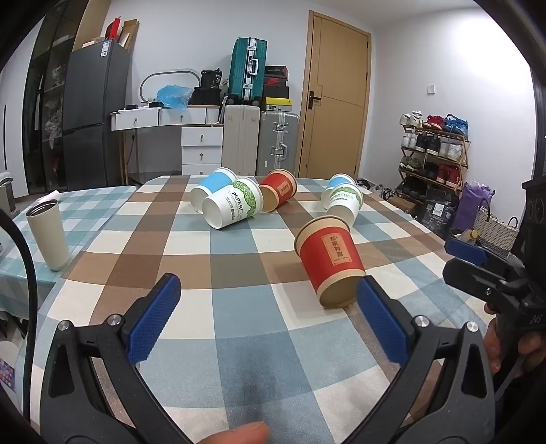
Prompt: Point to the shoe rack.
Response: <433, 150>

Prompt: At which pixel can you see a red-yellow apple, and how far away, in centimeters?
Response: I can't tell, because I don't see any red-yellow apple.

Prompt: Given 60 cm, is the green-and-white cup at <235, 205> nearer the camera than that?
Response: yes

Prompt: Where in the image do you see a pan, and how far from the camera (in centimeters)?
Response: There isn't a pan in this view.

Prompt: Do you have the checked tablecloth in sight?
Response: yes

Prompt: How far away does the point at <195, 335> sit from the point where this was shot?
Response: 15.8 cm

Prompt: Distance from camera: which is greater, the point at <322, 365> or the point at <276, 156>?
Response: the point at <276, 156>

